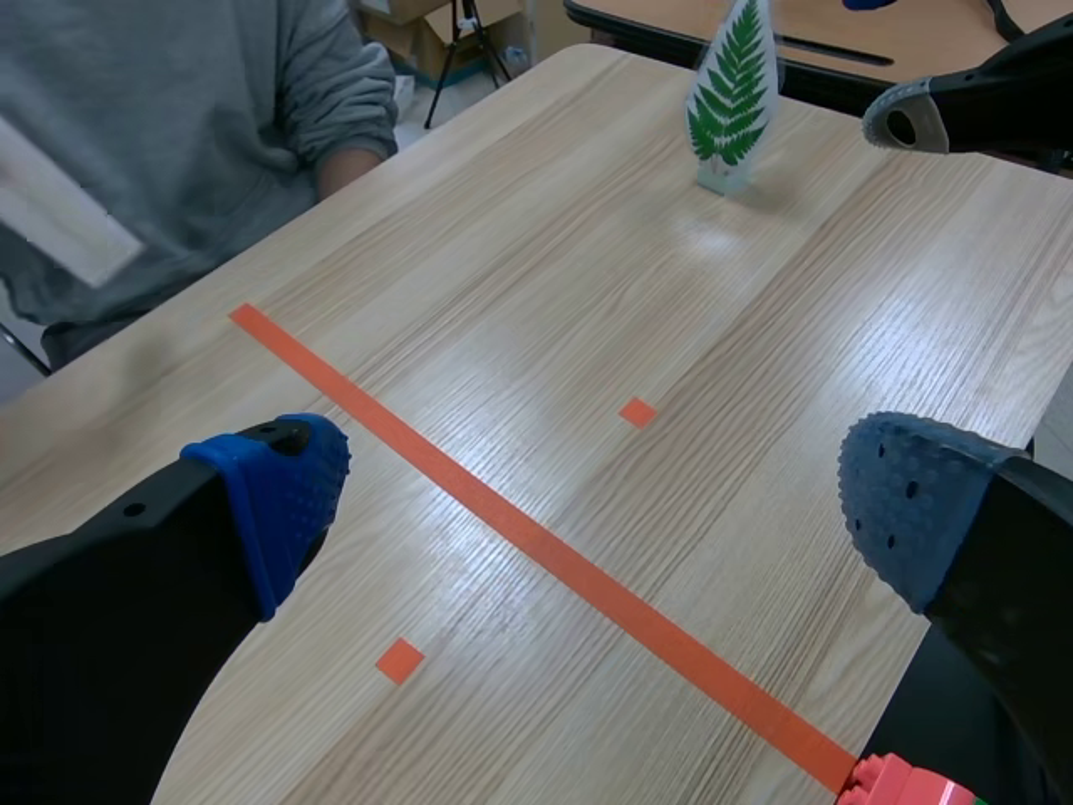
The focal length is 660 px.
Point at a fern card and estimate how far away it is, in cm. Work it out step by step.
Location: (733, 84)
Edges: (694, 80), (777, 109)
Size in pixels = sqrt((777 - 694)^2 + (109 - 80)^2) = 88 px
Real size ≈ 7.6 cm
Depth = focal length * real size / size in pixels = 660 * 7.6 / 88 = 57.0 cm
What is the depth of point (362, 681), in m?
0.358
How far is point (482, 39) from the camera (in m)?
2.208
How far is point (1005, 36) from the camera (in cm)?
69.6
